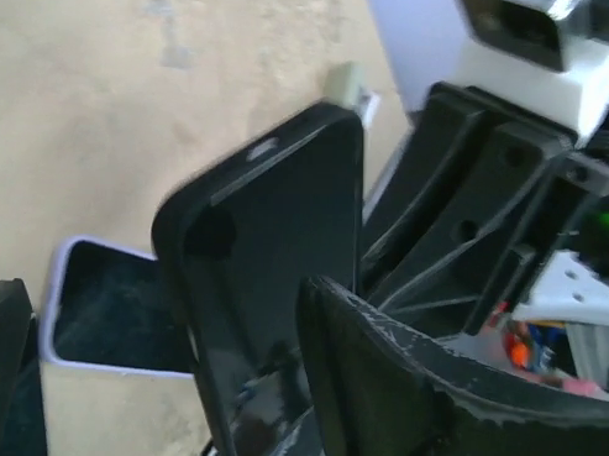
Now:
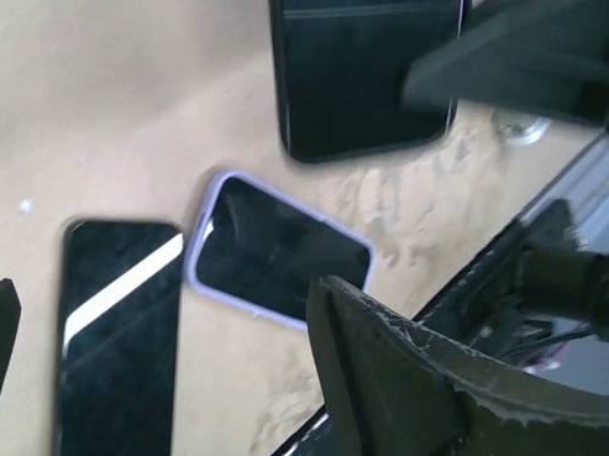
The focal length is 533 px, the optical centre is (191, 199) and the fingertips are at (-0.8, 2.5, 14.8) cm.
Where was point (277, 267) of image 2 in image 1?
[139, 323]
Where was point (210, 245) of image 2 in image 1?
[65, 317]
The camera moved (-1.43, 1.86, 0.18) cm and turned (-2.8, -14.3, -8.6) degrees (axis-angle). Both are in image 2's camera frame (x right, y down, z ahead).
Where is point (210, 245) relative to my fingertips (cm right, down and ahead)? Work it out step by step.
Same point in image 1: (65, 317)
Lens distortion: small
Corrected for the turn = (65, 317) rotated by (2.8, 14.3, 8.6) degrees = (187, 277)
Parallax in y = 277 - 245 = 32 px
Pixels from centre = 277 - 199 = 78 px
Depth = (focal length * move down - pixels from centre * move ahead) / parallax = (533 * 1.86 - 78 * 0.18) / 32 = (991.38 - 14.04) / 32 = 977.34 / 32 = 30.5 cm
Right of the camera = (x - centre x) * depth / focal length = (210 - 191) * 30.5 / 533 = 1.1 cm
Down from the camera = (y - centre y) * depth / focal length = (245 - 199) * 30.5 / 533 = 2.6 cm
Offset = (right, down, depth) - fingertips = (1.1, 2.6, 30.5) - (-0.8, 2.5, 14.8) = (1.9, 0.1, 15.7) cm
Would closing now pinch that exact spot? no
